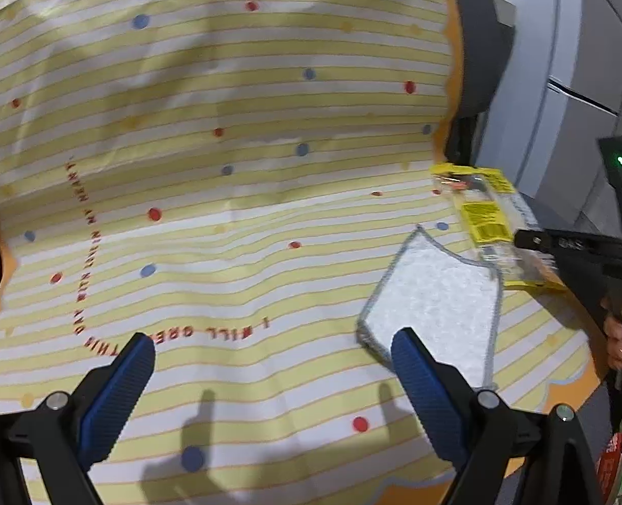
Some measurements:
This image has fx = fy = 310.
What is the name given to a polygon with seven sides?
A heptagon

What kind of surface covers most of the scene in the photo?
Most of the scene is covered by a yellow and white striped fabric with red, blue and yellow dots.

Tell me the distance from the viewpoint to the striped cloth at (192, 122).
approx. 9.9 inches

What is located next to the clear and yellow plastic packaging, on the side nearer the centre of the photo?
A white cloth with a grey border lies next to the packaging.

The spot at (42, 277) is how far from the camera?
approx. 9.3 inches

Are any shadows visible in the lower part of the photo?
Yes, soft shadows are visible in the lower part of the photo, near the gripper's fingers.

